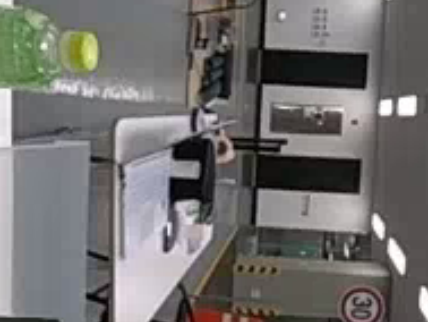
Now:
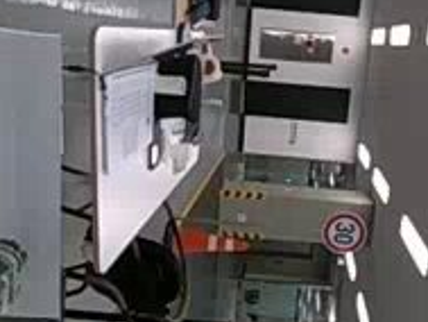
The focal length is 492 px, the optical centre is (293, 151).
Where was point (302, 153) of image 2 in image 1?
[315, 224]
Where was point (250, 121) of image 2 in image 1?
[262, 194]
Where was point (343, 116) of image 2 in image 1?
[354, 187]
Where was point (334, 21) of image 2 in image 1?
[342, 94]
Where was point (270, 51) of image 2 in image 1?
[281, 125]
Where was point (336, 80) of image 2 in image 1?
[346, 151]
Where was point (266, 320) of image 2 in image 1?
out of view
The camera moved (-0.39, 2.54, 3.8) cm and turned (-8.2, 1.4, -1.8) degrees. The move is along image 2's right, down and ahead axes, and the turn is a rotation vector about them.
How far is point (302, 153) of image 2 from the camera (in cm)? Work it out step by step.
In image 1: (315, 224)
Lens distortion: small
With the camera's turn undone = (315, 224) rotated by (8.2, -1.4, 1.8) degrees = (302, 153)
Shift in x = 302 - 302 = 0 px, too small to triangulate
Estimated depth ~ 867.2 cm
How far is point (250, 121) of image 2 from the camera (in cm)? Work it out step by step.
In image 1: (262, 194)
Lens distortion: small
With the camera's turn undone = (262, 194) rotated by (8.2, -1.4, 1.8) degrees = (250, 122)
Shift in y = 122 - 121 = 1 px, too small to triangulate
Estimated depth ~ 838.2 cm
